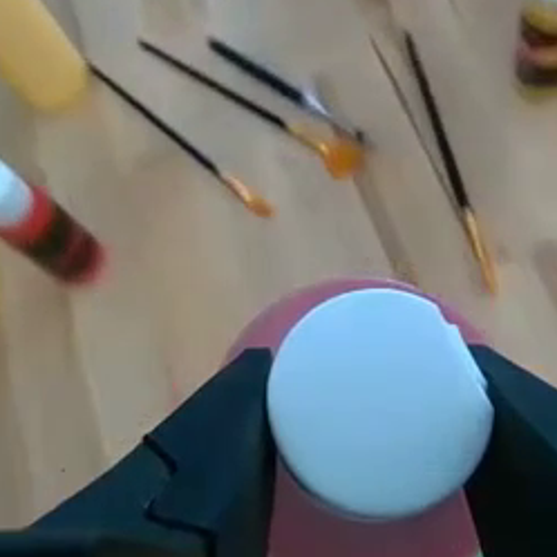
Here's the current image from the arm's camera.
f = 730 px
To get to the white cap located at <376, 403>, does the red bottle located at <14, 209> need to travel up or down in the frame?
Down.
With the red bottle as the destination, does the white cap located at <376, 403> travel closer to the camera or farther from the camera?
Farther.
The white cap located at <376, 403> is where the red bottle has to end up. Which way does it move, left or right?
Right.
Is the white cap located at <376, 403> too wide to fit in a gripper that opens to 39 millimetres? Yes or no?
No.
